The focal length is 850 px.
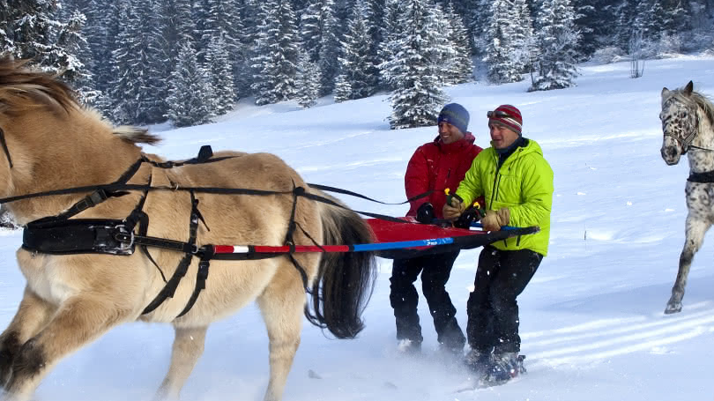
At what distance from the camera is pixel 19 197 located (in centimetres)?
428

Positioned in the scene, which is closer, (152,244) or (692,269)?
(152,244)

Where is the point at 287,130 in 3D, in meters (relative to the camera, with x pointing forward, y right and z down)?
(36.72, -2.86, -2.98)

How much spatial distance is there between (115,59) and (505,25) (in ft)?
120

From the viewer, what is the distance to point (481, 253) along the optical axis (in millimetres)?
6084

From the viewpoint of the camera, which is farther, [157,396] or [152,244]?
[157,396]

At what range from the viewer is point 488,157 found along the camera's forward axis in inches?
243

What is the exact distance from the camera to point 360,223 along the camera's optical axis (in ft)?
19.6

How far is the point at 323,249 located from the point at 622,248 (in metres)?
7.64

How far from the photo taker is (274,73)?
63.4m

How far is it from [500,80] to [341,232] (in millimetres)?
44039

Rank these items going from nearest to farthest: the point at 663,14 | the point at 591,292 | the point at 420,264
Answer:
the point at 420,264 → the point at 591,292 → the point at 663,14

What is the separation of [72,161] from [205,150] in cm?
118

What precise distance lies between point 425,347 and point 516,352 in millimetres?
1350

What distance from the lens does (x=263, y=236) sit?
5.24m

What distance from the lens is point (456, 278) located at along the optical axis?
1080 cm

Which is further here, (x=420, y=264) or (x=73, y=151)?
(x=420, y=264)

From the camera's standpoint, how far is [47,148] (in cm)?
438

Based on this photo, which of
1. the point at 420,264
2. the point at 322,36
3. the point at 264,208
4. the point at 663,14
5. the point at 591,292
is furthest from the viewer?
the point at 322,36

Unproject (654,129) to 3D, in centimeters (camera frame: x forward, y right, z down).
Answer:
(2586, 945, -226)

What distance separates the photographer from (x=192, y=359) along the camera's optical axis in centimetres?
540

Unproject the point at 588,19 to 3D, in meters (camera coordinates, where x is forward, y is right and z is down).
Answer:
(56.22, 15.85, -12.45)

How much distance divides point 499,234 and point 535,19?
47730mm
